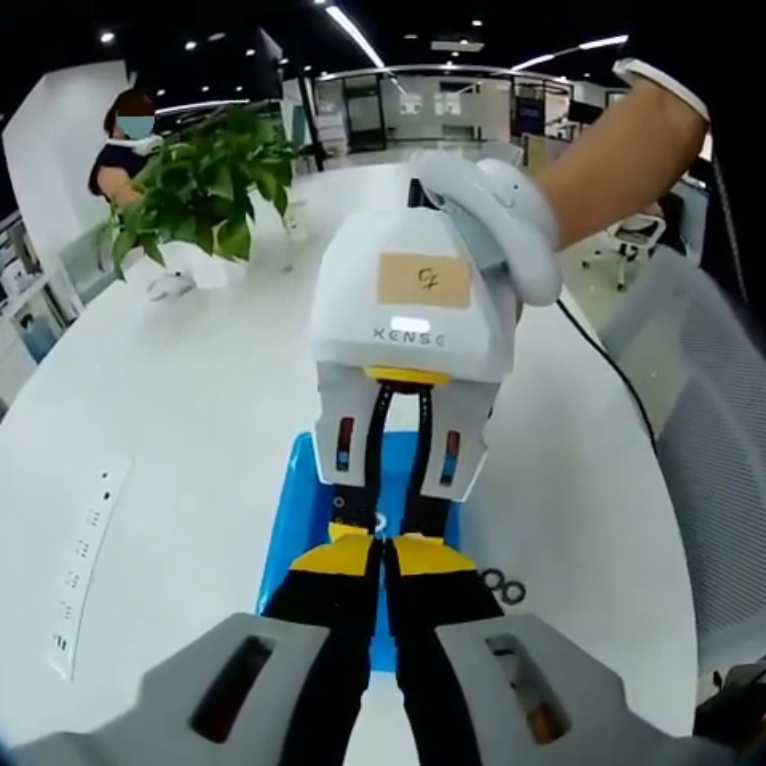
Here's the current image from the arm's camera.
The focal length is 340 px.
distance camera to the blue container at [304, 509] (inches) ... 9.5
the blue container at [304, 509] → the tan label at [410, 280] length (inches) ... 8.2
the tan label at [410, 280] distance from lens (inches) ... 3.5
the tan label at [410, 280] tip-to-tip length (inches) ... 1.0
